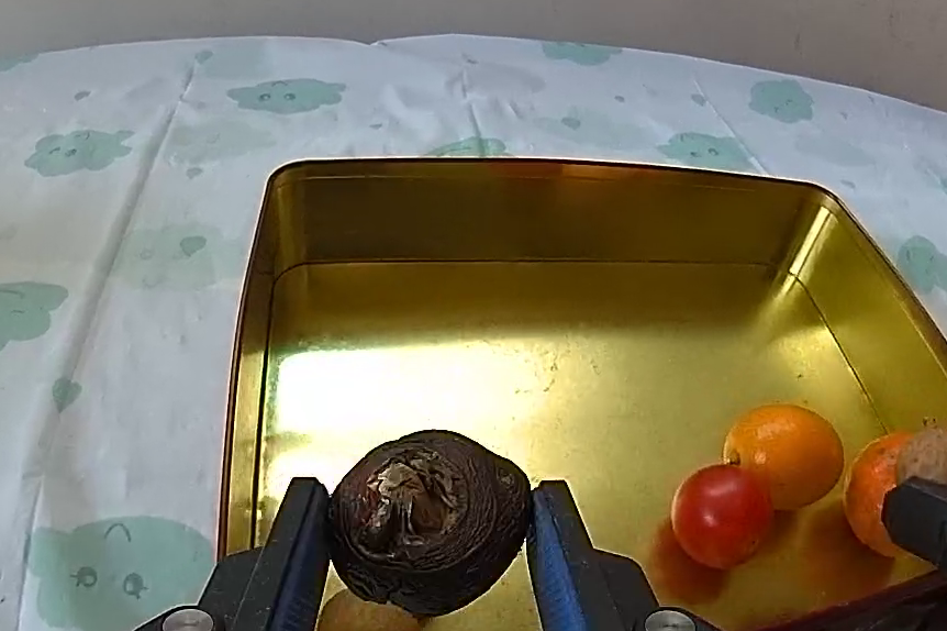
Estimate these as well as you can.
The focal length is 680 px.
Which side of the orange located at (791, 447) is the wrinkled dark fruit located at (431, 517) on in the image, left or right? Left.
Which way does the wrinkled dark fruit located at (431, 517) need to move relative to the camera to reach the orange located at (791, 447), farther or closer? Farther.
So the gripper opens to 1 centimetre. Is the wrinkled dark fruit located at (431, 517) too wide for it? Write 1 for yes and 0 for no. 1
